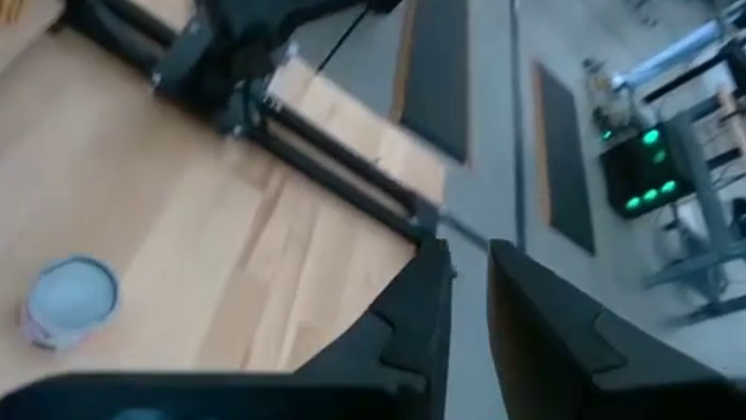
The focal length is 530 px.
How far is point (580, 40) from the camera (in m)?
4.78
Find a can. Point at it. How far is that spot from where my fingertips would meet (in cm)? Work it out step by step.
Where the fingertips would meet: at (459, 266), depth ~ 10.9 cm
Can: at (71, 303), depth ~ 41.8 cm
Ahead = object depth - fingertip depth = 41.8 - 10.9 = 30.9 cm
Right of the fingertips ~ -28.0 cm
Down from the fingertips ~ 8.2 cm
Total distance = sqrt(ahead**2 + right**2 + down**2) = sqrt(30.9**2 + (-28.0)**2 + 8.2**2) = 42.5 cm
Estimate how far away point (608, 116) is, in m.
4.28
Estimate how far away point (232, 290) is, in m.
0.57
